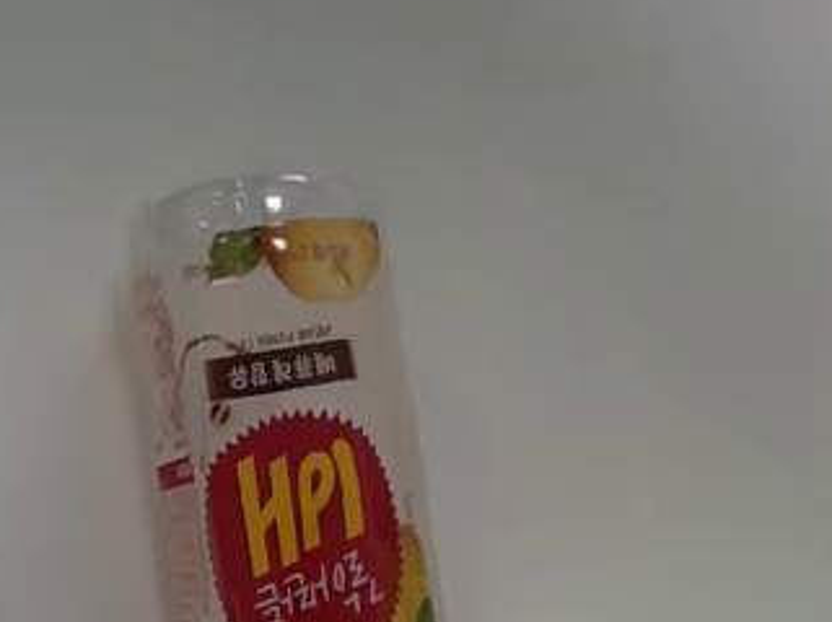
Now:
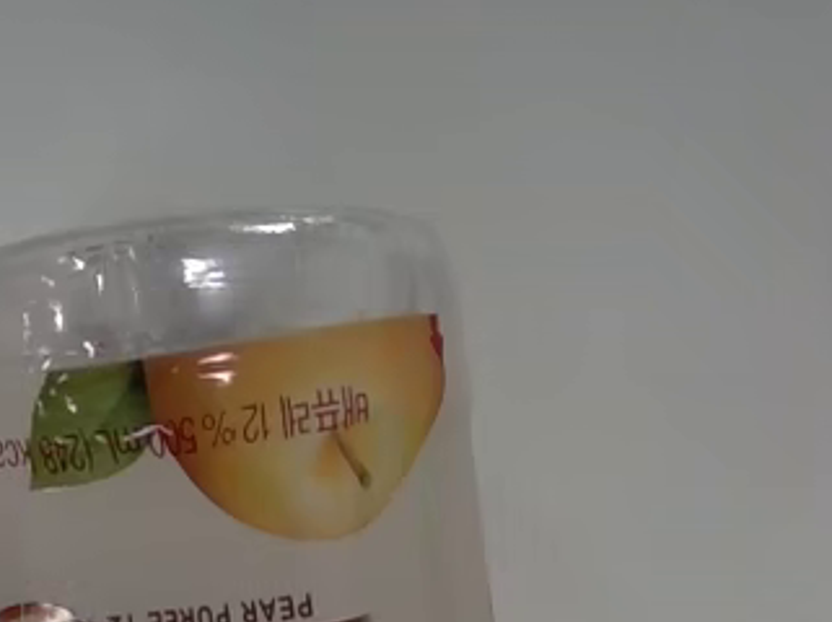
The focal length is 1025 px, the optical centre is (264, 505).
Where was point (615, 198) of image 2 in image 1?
[471, 200]
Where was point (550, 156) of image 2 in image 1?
[433, 176]
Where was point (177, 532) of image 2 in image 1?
[271, 299]
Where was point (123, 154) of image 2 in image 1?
[203, 167]
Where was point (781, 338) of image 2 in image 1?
[573, 284]
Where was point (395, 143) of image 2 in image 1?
[347, 166]
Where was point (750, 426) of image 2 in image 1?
[557, 333]
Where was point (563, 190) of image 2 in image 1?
[441, 195]
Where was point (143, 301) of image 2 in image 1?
[253, 206]
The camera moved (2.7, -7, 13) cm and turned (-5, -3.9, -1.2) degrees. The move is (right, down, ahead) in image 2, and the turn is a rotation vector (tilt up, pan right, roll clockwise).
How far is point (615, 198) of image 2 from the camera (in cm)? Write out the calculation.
Match in image 1: (471, 200)
Lens distortion: small
Without the rotation = (471, 200) rotated by (5, 3.9, 1.2) degrees = (560, 99)
Parallax in y = 99 - 198 = -99 px
Pixels from centre = 99 - 505 = -406 px
Depth = (focal length * move down - pixels from centre * move ahead) / parallax = (1025 * (-7) - (-406) * 13) / (-99) = (-7175 - (-5278)) / (-99) = -1897 / (-99) = 19.2 cm
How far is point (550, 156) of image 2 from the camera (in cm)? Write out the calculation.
Match in image 1: (433, 176)
Lens distortion: small
Without the rotation = (433, 176) rotated by (5, 3.9, 1.2) degrees = (521, 73)
Parallax in y = 73 - 156 = -83 px
Pixels from centre = 73 - 505 = -432 px
Depth = (focal length * move down - pixels from centre * move ahead) / parallax = (1025 * (-7) - (-432) * 13) / (-83) = (-7175 - (-5616)) / (-83) = -1559 / (-83) = 18.8 cm
